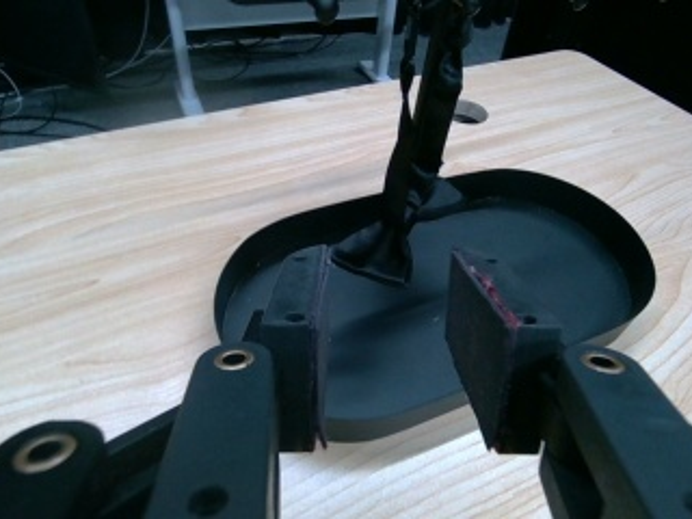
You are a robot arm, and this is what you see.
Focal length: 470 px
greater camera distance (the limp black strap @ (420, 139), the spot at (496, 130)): the spot at (496, 130)
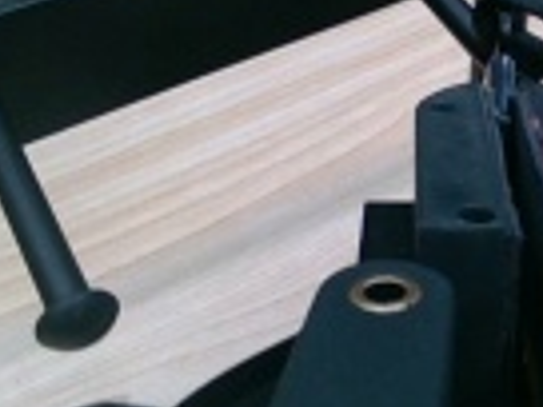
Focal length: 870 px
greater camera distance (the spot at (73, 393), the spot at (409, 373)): the spot at (73, 393)
